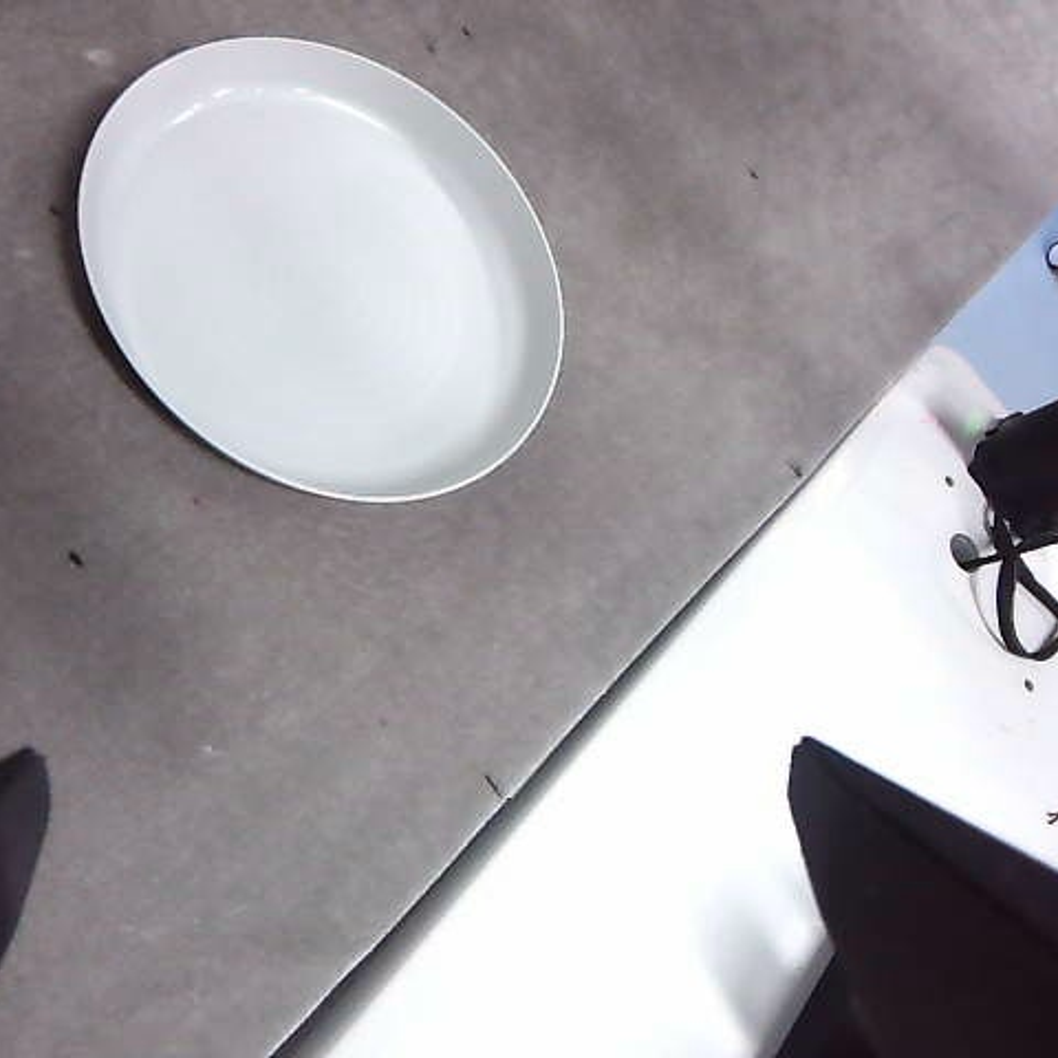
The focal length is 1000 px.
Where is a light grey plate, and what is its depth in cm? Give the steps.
Position in the image: (320, 265)
Endpoints: (133, 82), (508, 458)
Size in the image = √((508 - 133)² + (458 - 82)²) = 531 px
True size ≈ 18.7 cm
Distance from the camera = focal length · true size / size in the image = 1000 · 18.7 / 531 = 35.2 cm
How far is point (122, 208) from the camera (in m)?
0.34
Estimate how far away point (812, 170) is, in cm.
53.5
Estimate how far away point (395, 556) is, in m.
0.36
